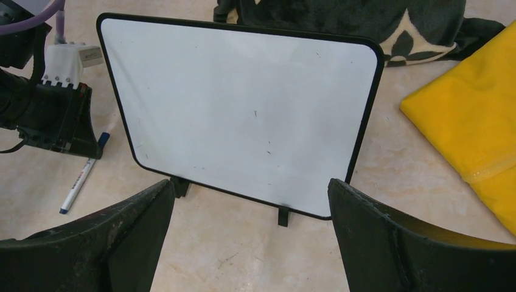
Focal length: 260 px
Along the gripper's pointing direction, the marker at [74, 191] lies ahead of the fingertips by 13.3 centimeters.
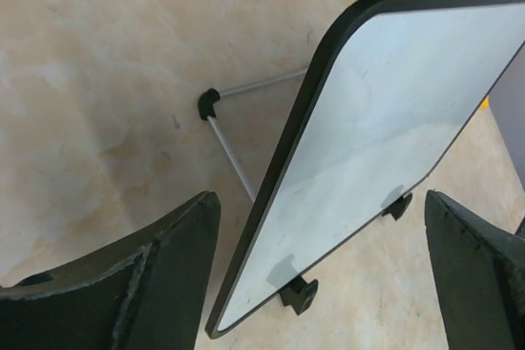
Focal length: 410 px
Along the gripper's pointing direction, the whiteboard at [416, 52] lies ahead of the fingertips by 6.5 centimeters.
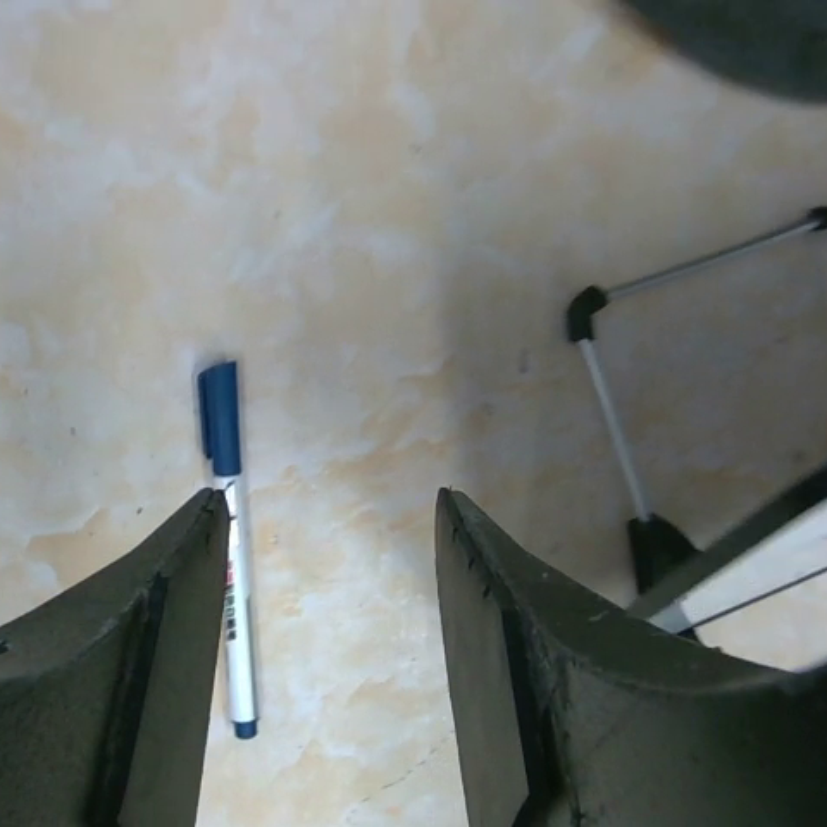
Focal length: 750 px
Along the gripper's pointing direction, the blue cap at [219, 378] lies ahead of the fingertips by 10.7 centimeters.
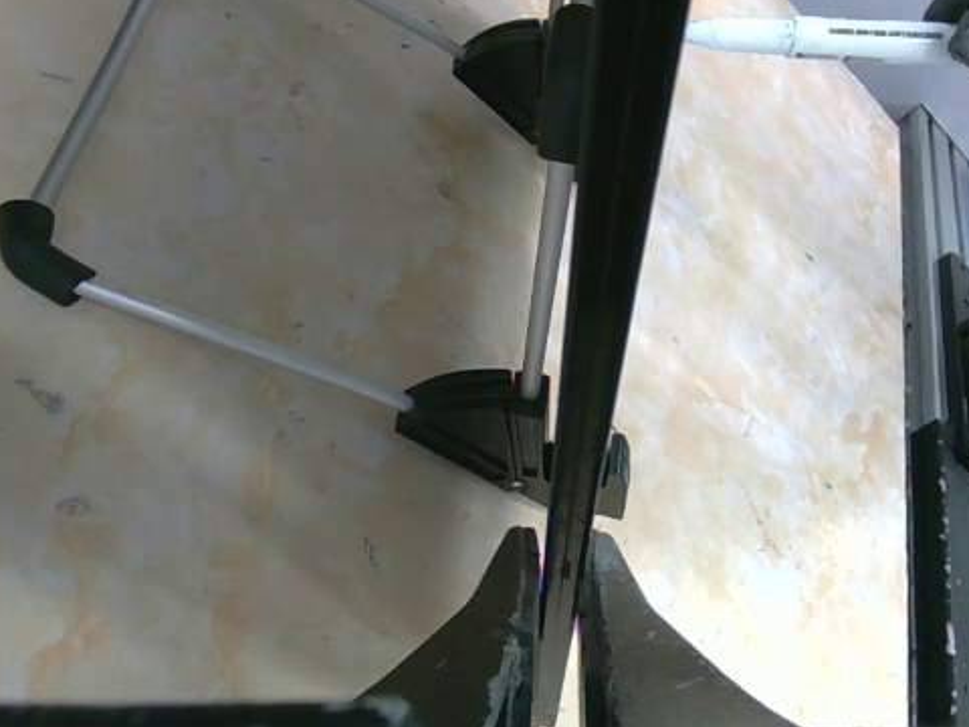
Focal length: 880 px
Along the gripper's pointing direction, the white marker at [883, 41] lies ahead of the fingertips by 13.9 centimeters.
